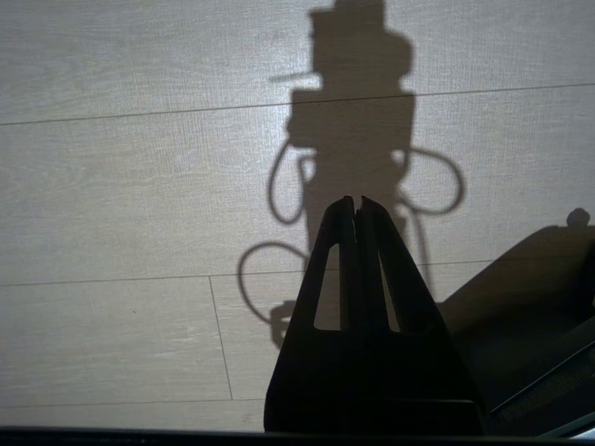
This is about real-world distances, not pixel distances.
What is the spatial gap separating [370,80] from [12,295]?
523 mm

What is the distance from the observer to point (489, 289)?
1.591ft

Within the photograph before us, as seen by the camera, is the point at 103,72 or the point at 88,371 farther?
the point at 88,371

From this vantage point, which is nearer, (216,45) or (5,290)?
(216,45)

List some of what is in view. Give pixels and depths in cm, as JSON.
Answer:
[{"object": "floor", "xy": [107, 185], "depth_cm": 47.7}]

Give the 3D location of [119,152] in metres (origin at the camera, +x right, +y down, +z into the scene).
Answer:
(-0.198, -0.079, 0.463)

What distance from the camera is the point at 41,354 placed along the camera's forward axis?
569 mm

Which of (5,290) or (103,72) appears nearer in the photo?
(103,72)

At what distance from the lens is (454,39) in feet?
1.306

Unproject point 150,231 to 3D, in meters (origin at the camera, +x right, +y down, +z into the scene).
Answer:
(-0.174, 0.011, 0.492)

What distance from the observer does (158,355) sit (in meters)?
0.555

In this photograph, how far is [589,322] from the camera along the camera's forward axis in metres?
0.306

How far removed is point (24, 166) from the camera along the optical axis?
1.569ft

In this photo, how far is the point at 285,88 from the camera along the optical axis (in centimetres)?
42.7

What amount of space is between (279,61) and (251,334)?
0.335m

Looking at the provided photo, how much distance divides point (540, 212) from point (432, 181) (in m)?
0.133

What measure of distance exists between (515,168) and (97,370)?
1.968 feet

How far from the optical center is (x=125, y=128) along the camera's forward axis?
0.453 metres
